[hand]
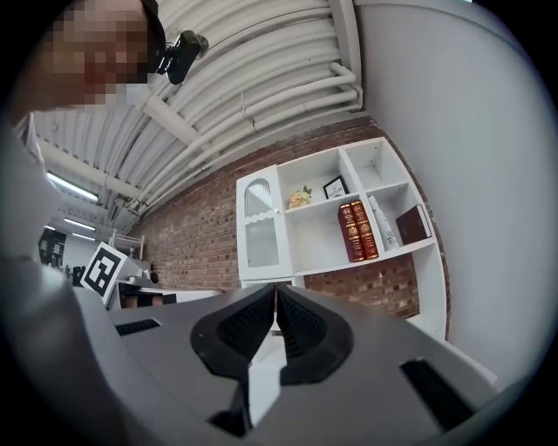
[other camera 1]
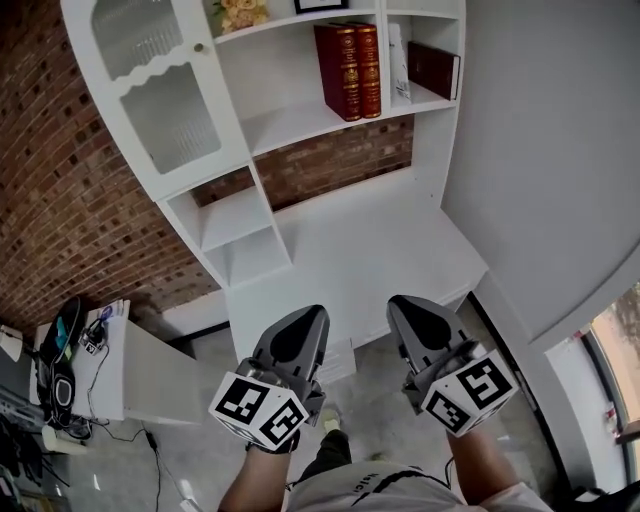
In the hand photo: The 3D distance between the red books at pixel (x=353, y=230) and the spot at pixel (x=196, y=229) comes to 153.5 centimeters.
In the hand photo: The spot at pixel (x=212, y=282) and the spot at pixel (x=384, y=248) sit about 135.4 centimeters from each other.
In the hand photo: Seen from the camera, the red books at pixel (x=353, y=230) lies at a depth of 54.5 centimeters.
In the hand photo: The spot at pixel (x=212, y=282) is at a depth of 110.5 centimeters.
